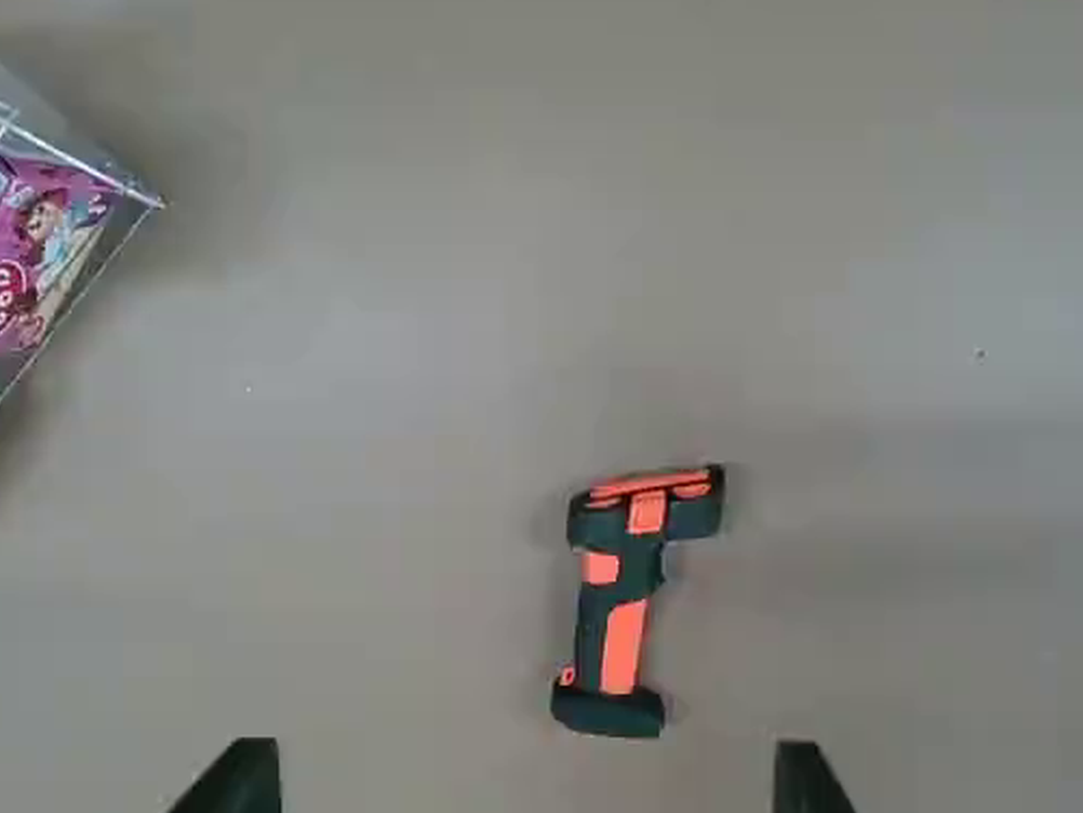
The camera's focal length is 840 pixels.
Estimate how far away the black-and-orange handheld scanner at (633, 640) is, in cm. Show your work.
Physical size ≈ 18.1 cm
Edge pixels: (625, 735), (648, 474)
Size in pixels = √((648 − 625)² + (735 − 474)²) = 262 px
Depth = focal length × physical size / size in pixels = 840 × 18.1 / 262 = 58.0 cm
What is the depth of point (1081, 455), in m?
0.582
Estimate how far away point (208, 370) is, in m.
0.584
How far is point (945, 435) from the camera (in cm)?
58.2
